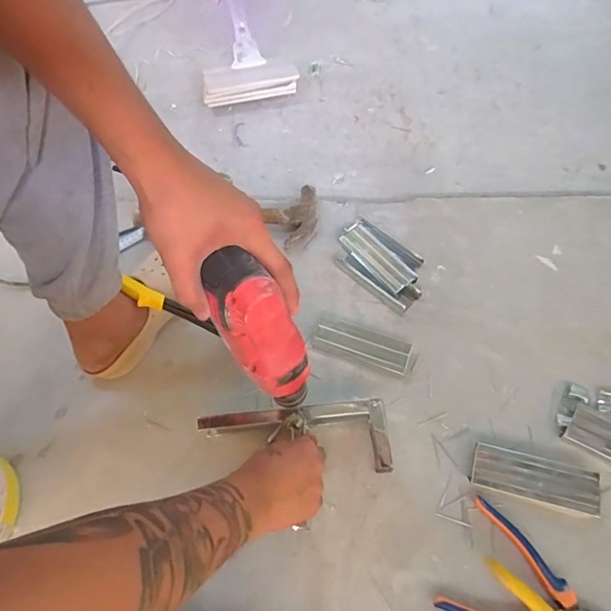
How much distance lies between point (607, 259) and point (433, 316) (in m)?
0.31

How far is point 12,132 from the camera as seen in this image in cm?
33.0

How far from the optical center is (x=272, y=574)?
476mm

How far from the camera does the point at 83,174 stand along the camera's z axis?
0.41m

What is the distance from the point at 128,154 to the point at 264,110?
0.80m

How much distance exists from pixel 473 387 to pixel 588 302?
0.807 feet

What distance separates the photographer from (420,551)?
0.48 m

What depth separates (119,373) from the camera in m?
0.61

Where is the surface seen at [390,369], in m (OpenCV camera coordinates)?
(0.121, 0.091, 0.591)

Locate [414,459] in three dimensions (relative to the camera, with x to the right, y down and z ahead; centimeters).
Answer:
(14.1, 19.8, 53.7)

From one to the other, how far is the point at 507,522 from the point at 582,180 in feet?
2.11

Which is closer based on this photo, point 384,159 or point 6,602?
point 6,602

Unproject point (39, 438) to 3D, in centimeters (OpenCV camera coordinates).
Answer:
(-36.7, 18.3, 57.6)

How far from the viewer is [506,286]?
2.148 feet

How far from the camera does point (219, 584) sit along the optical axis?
468 mm

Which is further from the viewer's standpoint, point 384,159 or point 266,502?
point 384,159

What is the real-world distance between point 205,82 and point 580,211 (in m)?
0.84

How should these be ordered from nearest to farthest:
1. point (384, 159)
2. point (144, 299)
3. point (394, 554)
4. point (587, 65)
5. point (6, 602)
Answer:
point (6, 602)
point (394, 554)
point (144, 299)
point (384, 159)
point (587, 65)

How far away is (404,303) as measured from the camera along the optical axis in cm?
64.7

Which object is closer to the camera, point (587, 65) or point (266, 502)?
point (266, 502)

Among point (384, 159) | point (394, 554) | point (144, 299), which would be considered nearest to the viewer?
point (394, 554)

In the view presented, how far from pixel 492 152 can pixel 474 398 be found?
55.3cm

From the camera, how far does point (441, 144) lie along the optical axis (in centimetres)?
88.0
